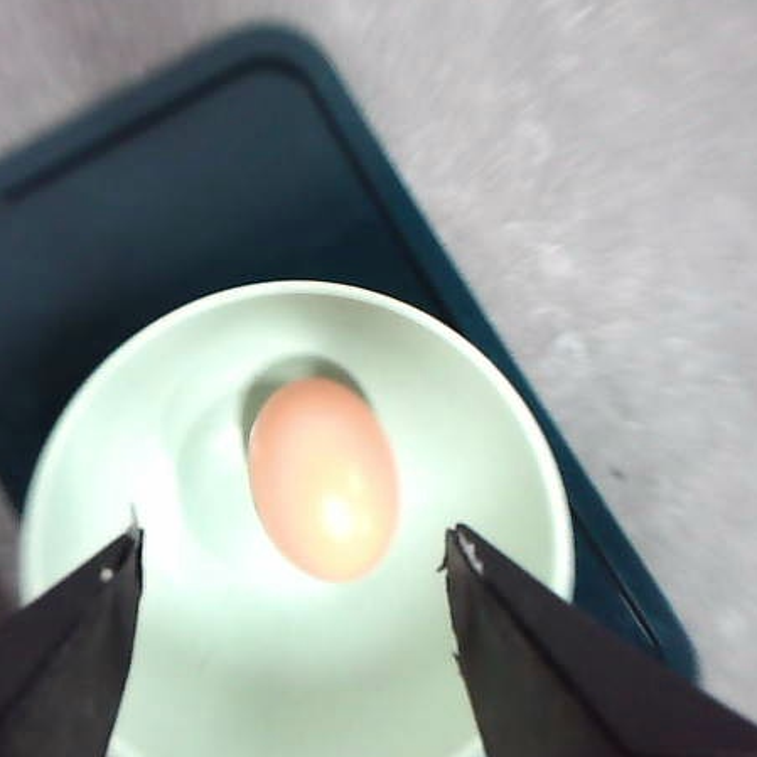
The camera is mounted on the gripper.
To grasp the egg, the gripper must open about 5 cm.
